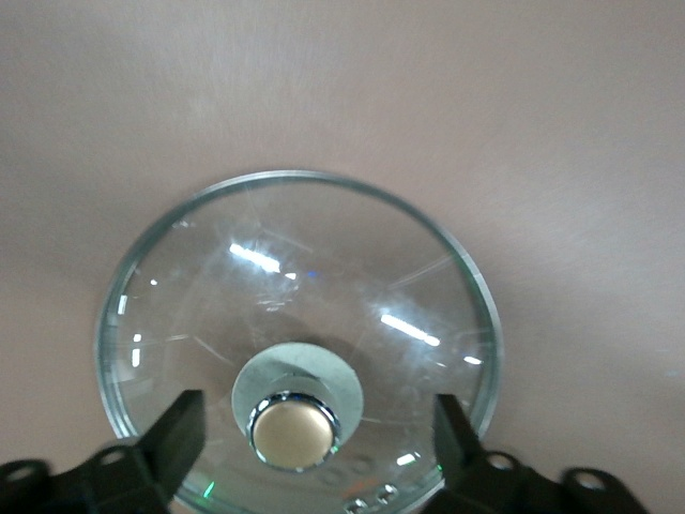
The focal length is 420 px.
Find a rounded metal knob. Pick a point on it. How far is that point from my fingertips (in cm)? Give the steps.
Where the fingertips would meet: at (319, 418), depth: about 16.4 cm
Rounded metal knob: at (293, 429), depth: about 18.9 cm
Ahead = object depth - fingertip depth = 18.9 - 16.4 = 2.5 cm
Right of the fingertips: about -1.4 cm
Down from the fingertips: about 1.5 cm
Straight-line distance = sqrt(ahead^2 + right^2 + down^2) = sqrt(2.5^2 + (-1.4)^2 + 1.5^2) = 3.2 cm
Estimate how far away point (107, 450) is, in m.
0.11
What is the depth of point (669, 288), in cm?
25.2
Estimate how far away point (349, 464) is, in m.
0.27
